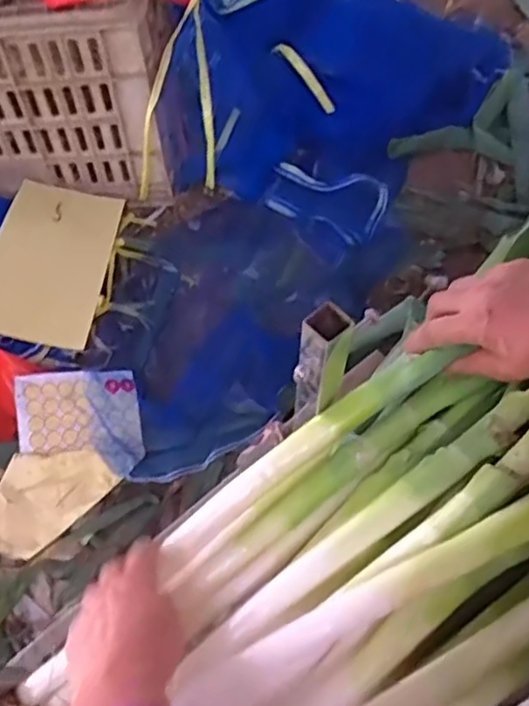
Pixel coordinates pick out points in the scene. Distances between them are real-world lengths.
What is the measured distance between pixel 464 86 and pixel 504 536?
3.027 feet

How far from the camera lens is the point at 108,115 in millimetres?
934

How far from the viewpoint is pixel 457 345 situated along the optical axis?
486 millimetres

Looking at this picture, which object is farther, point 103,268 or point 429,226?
point 429,226

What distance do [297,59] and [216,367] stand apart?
491 millimetres

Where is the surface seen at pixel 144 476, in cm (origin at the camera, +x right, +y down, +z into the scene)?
(-15.3, 15.8, 78.6)

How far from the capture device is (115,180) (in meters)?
1.030

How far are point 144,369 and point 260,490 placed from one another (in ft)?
1.439

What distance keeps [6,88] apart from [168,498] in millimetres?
604

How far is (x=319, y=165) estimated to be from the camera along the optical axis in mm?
1062

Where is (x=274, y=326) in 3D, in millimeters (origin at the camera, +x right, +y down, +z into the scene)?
(12, -35, 955)

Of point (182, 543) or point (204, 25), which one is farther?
point (204, 25)

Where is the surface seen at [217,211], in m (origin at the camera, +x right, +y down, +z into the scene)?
(-0.079, -0.222, 1.054)

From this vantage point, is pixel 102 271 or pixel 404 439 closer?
pixel 404 439

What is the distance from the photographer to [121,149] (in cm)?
98.4

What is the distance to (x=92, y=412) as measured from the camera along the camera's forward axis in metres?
0.827

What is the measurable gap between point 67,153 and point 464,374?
72.8 cm

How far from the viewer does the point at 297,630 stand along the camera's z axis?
43.5cm

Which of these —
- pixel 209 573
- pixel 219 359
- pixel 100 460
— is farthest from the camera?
pixel 219 359

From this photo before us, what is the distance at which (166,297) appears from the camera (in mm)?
982

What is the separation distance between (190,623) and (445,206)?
778mm

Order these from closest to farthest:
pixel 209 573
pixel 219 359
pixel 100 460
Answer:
pixel 209 573
pixel 100 460
pixel 219 359

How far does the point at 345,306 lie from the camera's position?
1005 millimetres
